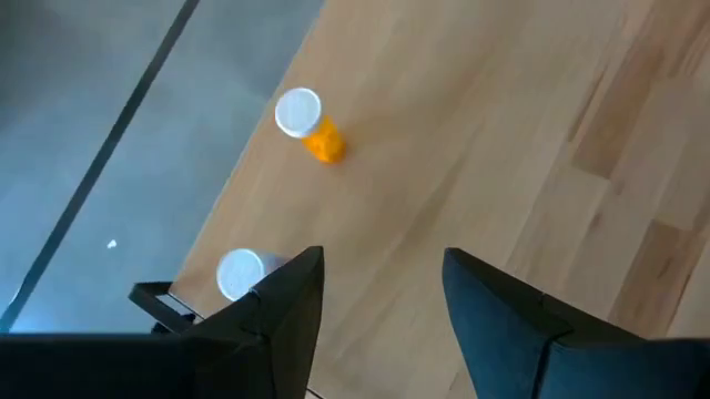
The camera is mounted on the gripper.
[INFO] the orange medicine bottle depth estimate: 192mm
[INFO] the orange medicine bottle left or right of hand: left
